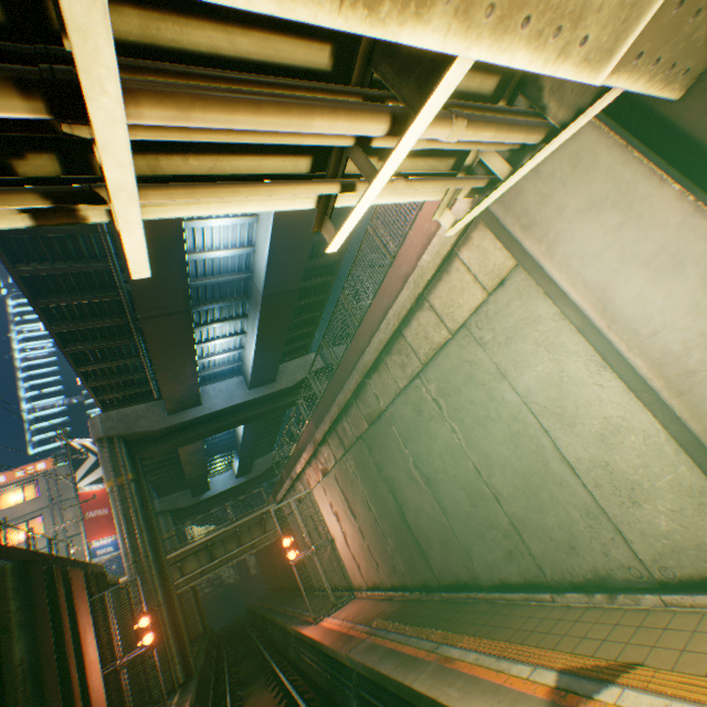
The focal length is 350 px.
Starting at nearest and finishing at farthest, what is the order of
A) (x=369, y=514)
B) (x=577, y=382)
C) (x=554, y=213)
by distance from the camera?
(x=554, y=213), (x=577, y=382), (x=369, y=514)

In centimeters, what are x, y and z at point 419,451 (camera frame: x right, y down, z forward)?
(165, 246, 889)

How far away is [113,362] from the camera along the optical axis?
61.5 ft

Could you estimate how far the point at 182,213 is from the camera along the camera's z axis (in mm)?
3057

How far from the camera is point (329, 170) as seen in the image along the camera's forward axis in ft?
11.1

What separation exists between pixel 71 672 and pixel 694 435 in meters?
15.1

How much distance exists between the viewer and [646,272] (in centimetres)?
342

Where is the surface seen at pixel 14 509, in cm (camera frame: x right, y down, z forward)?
(-2656, 1226, 2773)

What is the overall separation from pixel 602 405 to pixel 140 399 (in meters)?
25.5

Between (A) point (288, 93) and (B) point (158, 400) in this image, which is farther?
(B) point (158, 400)

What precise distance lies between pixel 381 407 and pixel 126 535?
18648mm

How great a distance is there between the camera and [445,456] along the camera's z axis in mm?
8047

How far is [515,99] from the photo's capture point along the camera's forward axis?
3.66m

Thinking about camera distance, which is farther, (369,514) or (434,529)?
(369,514)

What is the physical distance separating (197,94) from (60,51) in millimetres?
646

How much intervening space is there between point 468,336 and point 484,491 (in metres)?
3.27

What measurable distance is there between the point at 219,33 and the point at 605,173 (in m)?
3.59

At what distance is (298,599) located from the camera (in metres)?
23.9

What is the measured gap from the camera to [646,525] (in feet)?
15.7

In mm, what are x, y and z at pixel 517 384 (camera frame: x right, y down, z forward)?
(2763, 530, 5953)

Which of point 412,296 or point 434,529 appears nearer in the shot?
point 412,296

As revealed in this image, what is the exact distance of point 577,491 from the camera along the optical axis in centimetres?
554

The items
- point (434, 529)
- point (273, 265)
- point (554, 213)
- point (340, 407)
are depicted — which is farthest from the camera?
point (273, 265)
